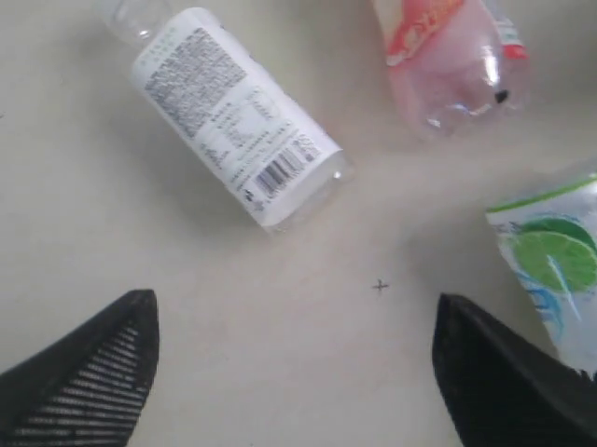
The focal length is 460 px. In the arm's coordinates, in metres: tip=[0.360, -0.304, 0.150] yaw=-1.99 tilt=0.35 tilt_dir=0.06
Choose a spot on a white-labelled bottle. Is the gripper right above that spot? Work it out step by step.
White-labelled bottle: pixel (272, 155)
Spot straight below the gripper: (344, 240)
Gap right in the image ≈ -0.034 m
Gap up in the image ≈ 0.051 m
Image right, in the arm's axes = (cos(yaw), sin(yaw)) = (cos(-1.99), sin(-1.99)) = (-0.407, -0.913)
Image up, in the arm's axes = (-sin(yaw), cos(yaw)) = (0.913, -0.407)
Move = gap right * image right + gap up * image up = -0.034 * (-0.407, -0.913) + 0.051 * (0.913, -0.407) = (0.060, 0.010) m
New position = tip + move = (0.360, -0.304) + (0.060, 0.010) = (0.420, -0.294) m
Distance to move = sqrt(0.060^2 + 0.010^2) = 0.061 m
Lined up (within 0.02 m)? 0.061 >= 0.02, so no
